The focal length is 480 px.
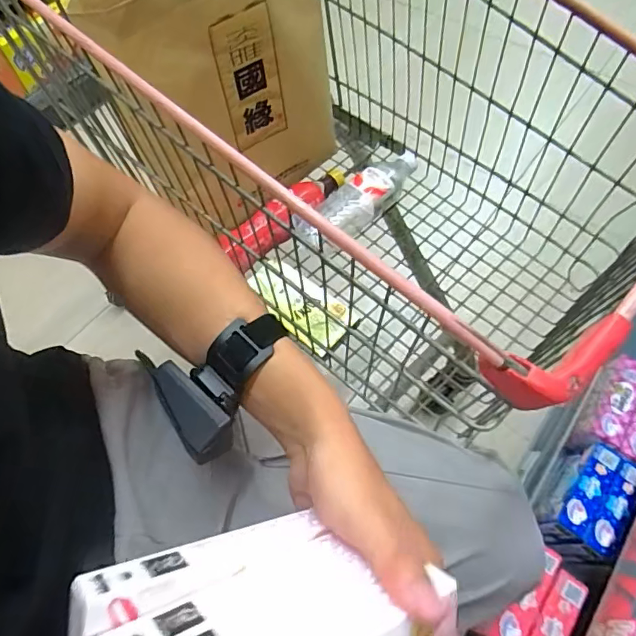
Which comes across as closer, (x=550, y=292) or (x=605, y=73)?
(x=605, y=73)

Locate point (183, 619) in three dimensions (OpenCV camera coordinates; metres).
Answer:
(-0.058, 0.122, 0.213)

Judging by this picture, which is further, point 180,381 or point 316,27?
point 316,27

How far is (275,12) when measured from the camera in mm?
523

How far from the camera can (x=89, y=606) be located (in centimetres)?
20.2

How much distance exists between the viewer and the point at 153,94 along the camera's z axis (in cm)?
35.5

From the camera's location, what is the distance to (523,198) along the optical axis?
2.119ft

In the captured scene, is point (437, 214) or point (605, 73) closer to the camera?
point (605, 73)

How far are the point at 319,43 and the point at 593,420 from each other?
0.674 m

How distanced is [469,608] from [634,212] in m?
0.431

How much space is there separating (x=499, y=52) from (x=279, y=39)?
259 mm

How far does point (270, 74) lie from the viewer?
0.573 metres

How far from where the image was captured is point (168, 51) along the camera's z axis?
47.7 centimetres

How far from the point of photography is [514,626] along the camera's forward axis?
2.161ft

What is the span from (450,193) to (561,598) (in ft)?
1.741

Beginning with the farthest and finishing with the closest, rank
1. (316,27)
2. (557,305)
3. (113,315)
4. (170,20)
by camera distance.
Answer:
(113,315)
(557,305)
(316,27)
(170,20)

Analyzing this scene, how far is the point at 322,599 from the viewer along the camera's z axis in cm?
23.5

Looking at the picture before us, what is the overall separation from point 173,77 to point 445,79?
353 mm

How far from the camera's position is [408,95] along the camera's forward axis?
68.2cm

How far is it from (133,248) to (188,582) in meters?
0.212

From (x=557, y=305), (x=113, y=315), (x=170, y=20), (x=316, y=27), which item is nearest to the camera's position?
(x=170, y=20)

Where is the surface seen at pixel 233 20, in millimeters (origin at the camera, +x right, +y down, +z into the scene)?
(-95, -336, 487)

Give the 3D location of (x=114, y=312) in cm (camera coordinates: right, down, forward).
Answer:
(-47.5, -2.2, 106.4)
